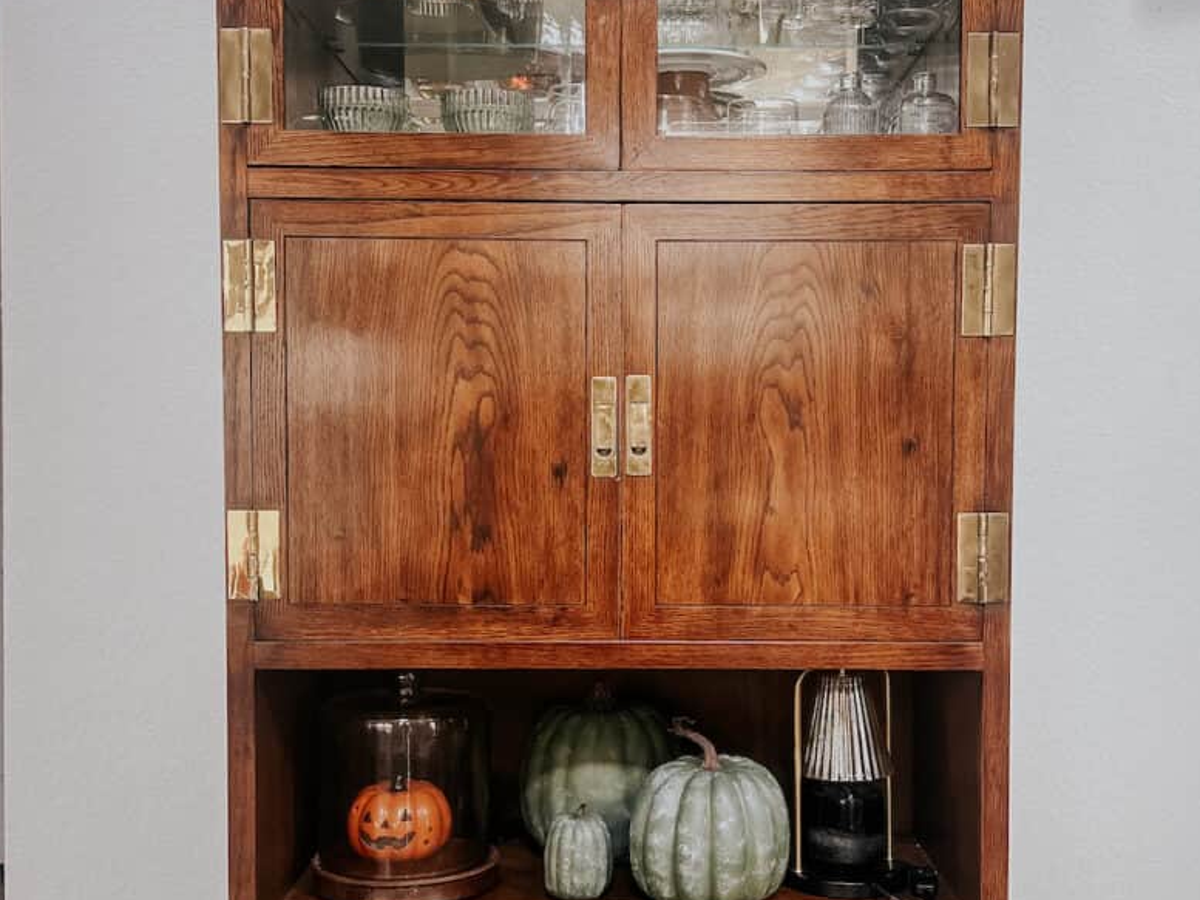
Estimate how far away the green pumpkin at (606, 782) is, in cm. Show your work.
Edge pixels: (614, 692), (538, 846)
Actual size ≈ 23.5 cm
Apparent size = √((614 - 538)² + (846 - 692)²) = 172 px
Focal length ≈ 1500 px
Depth = focal length × actual size / apparent size = 1500 × 23.5 / 172 = 204.9 cm
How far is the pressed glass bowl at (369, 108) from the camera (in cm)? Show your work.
Edge pixels: (319, 107), (408, 110)
Actual size ≈ 10.9 cm
Apparent size = √((408 - 319)² + (110 - 107)²) = 89 px
Depth = focal length × actual size / apparent size = 1500 × 10.9 / 89 = 183.7 cm
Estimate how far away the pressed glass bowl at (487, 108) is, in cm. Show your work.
Edge pixels: (441, 108), (533, 108)
Actual size ≈ 11.3 cm
Apparent size = 533 - 441 = 92 px
Depth = focal length × actual size / apparent size = 1500 × 11.3 / 92 = 184.2 cm
